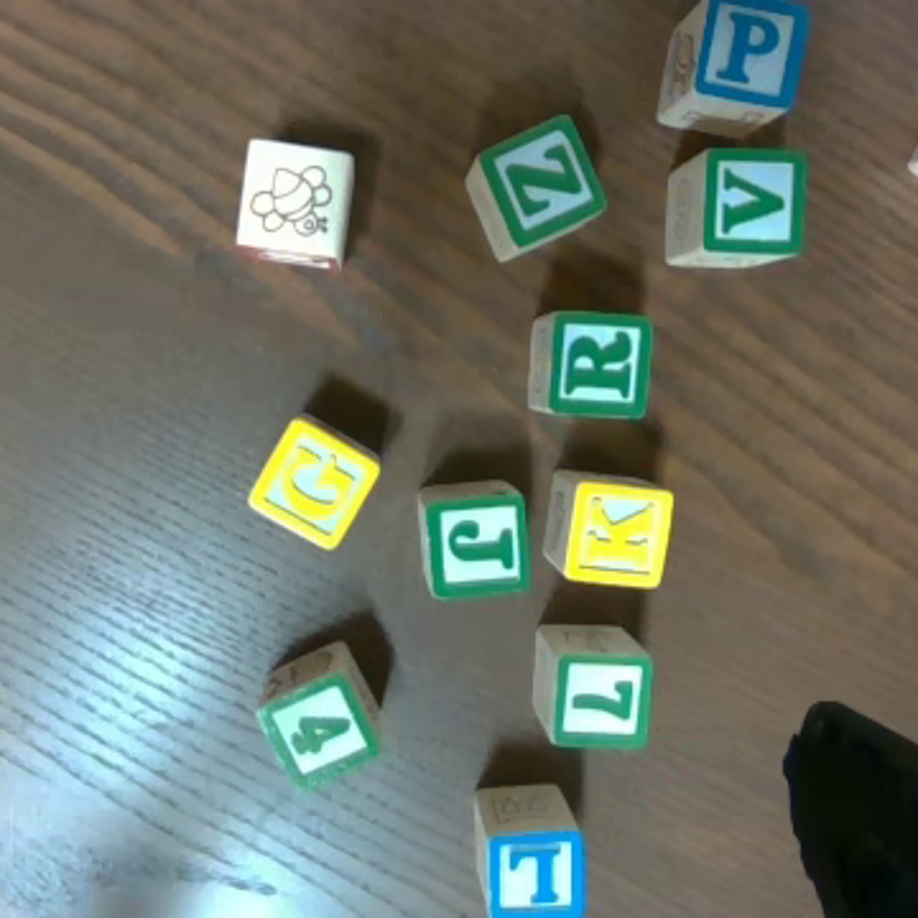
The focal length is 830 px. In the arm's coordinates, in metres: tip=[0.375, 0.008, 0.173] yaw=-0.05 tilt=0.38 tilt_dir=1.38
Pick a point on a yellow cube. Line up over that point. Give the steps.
Yellow cube: pixel (317, 475)
Spot straight below the gripper: (350, 532)
Offset right in the picture ≈ -0.010 m
Offset up in the picture ≈ 0.017 m
Picture right, in the arm's axes = (cos(yaw), sin(yaw)) = (cos(-0.05), sin(-0.05)) = (0.999, -0.050)
Picture up, in the arm's axes = (-sin(yaw), cos(yaw)) = (0.050, 0.999)
Move = offset right × picture right + offset up × picture up = -0.010 × (0.999, -0.050) + 0.017 × (0.050, 0.999) = (-0.009, 0.017) m
New position = tip + move = (0.375, 0.008) + (-0.009, 0.017) = (0.366, 0.025) m
Distance to move = √((-0.009)² + 0.017²) = 0.019 m
Lined up before the move (within 0.02 m)? 0.019 < 0.02, so yes
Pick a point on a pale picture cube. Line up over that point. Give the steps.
Pale picture cube: pixel (294, 177)
Spot straight below the gripper: (350, 532)
Offset right in the picture ≈ -0.017 m
Offset up in the picture ≈ 0.102 m
Picture right, in the arm's axes = (cos(yaw), sin(yaw)) = (cos(-0.05), sin(-0.05)) = (0.999, -0.050)
Picture up, in the arm's axes = (-sin(yaw), cos(yaw)) = (0.050, 0.999)
Move = offset right × picture right + offset up × picture up = -0.017 × (0.999, -0.050) + 0.102 × (0.050, 0.999) = (-0.012, 0.103) m
New position = tip + move = (0.375, 0.008) + (-0.012, 0.103) = (0.363, 0.111) m
Distance to move = √((-0.012)² + 0.103²) = 0.104 m
Lined up before the move (within 0.02 m)? 0.104 ≥ 0.02, so no
